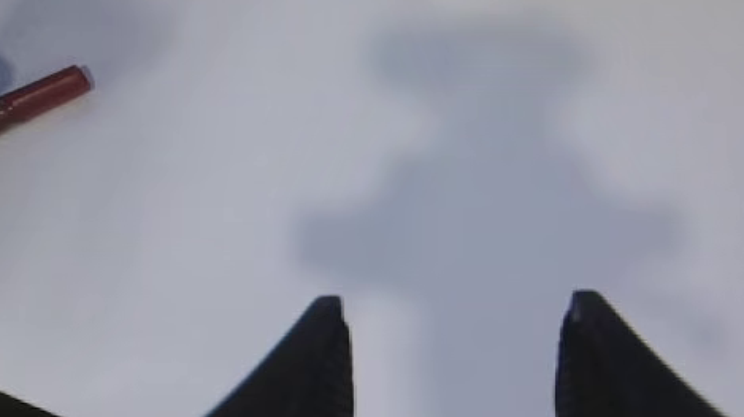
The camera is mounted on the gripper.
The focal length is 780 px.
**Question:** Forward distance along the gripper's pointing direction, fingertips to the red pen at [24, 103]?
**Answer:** About 22.4 cm

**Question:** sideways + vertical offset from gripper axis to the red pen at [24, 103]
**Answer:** Left 18.1 cm; down 4.8 cm

